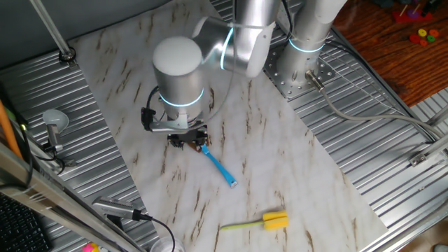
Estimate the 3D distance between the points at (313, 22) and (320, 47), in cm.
13.0
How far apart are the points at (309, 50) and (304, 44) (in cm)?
3.3
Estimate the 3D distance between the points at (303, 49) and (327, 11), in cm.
17.3
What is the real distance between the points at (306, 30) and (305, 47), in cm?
7.1
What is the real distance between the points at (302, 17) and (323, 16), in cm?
7.3
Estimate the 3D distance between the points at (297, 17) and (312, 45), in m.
0.104
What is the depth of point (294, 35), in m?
1.061
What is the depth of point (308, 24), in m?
0.985
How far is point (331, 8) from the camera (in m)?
0.915
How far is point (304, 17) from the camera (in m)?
0.981
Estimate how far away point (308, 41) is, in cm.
104.1
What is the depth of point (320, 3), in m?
0.887
